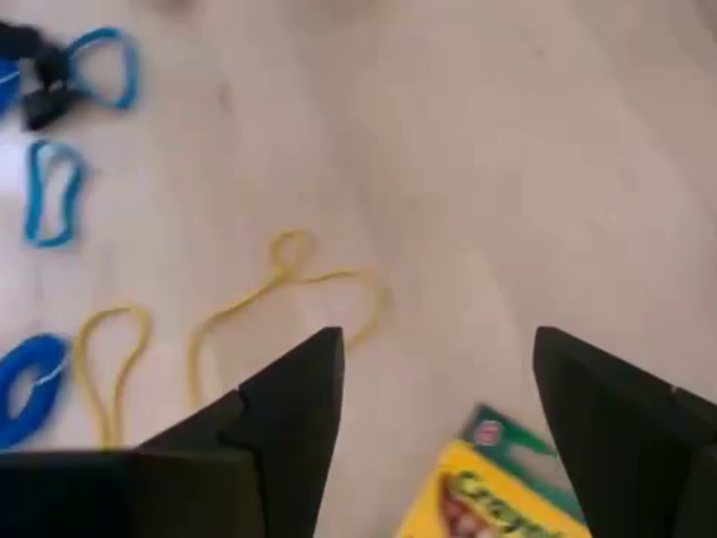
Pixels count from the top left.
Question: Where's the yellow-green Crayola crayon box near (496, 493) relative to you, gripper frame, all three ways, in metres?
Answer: 0.03 metres to the right, 0.09 metres down and 0.05 metres forward in the hand's frame.

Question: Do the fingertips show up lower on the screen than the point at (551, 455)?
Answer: No.

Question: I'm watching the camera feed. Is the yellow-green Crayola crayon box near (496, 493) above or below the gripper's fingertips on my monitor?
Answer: The yellow-green Crayola crayon box near (496, 493) appears below the gripper's fingertips in the picture.

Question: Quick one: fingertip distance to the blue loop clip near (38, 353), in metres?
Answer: 0.25 metres away.

